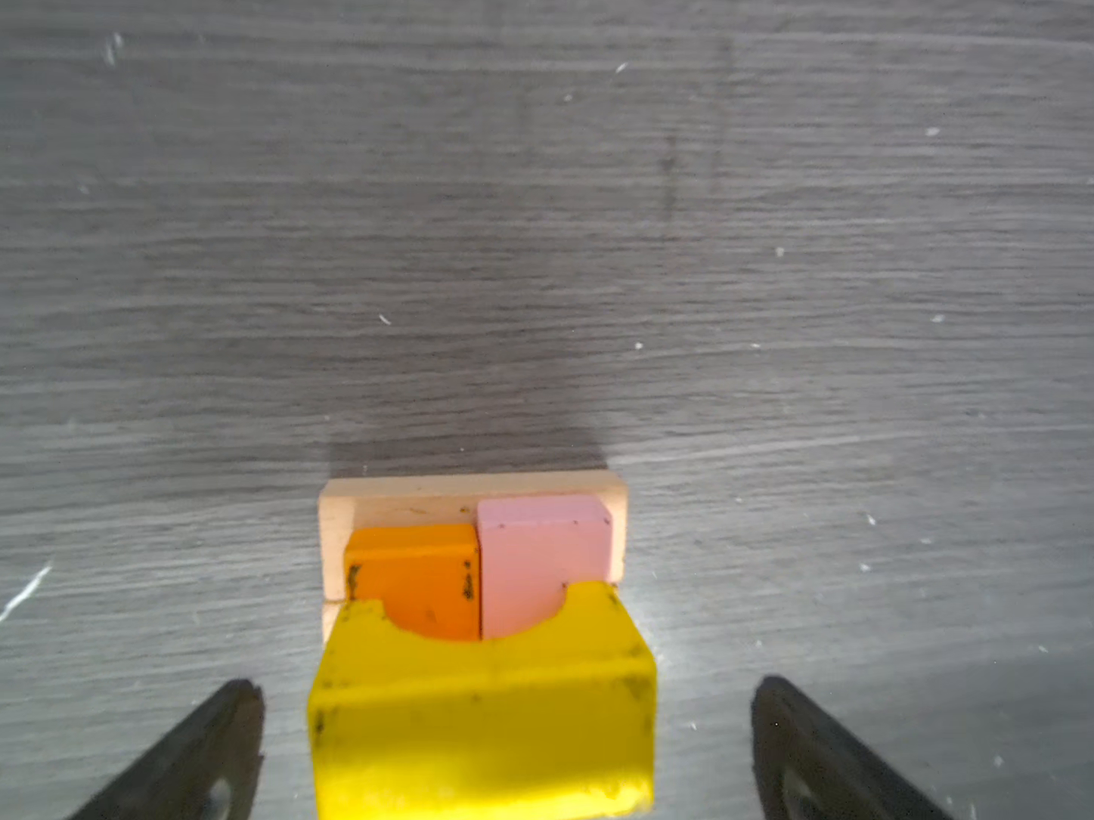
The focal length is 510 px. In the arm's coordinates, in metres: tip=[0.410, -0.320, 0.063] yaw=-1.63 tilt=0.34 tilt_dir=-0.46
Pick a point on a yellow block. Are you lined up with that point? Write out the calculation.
Yellow block: at (479, 742)
Where the gripper would land: (495, 714)
Gap right in the image: about -0.004 m
Gap up in the image: about 0.003 m
Image right, in the arm's axes = (cos(yaw), sin(yaw)) = (cos(-1.63), sin(-1.63)) = (-0.059, -0.998)
Image up, in the arm's axes = (-sin(yaw), cos(yaw)) = (0.998, -0.059)
Move = gap right * image right + gap up * image up = -0.004 * (-0.059, -0.998) + 0.003 * (0.998, -0.059) = (0.003, 0.004) m
Target = tip + move = (0.410, -0.320) + (0.003, 0.004) = (0.413, -0.316) m
Distance to move = sqrt(0.003^2 + 0.004^2) = 0.005 m
Lined up (within 0.02 m)? 0.005 < 0.02, so yes
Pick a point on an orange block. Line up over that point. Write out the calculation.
Orange block: at (413, 572)
Where the gripper would land: (495, 714)
Gap right in the image: about -0.015 m
Gap up in the image: about 0.018 m
Image right, in the arm's axes = (cos(yaw), sin(yaw)) = (cos(-1.63), sin(-1.63)) = (-0.059, -0.998)
Image up, in the arm's axes = (-sin(yaw), cos(yaw)) = (0.998, -0.059)
Move = gap right * image right + gap up * image up = -0.015 * (-0.059, -0.998) + 0.018 * (0.998, -0.059) = (0.019, 0.014) m
Target = tip + move = (0.410, -0.320) + (0.019, 0.014) = (0.429, -0.306) m
Distance to move = sqrt(0.019^2 + 0.014^2) = 0.024 m
Lined up before the move (within 0.02 m)? 0.024 >= 0.02, so no
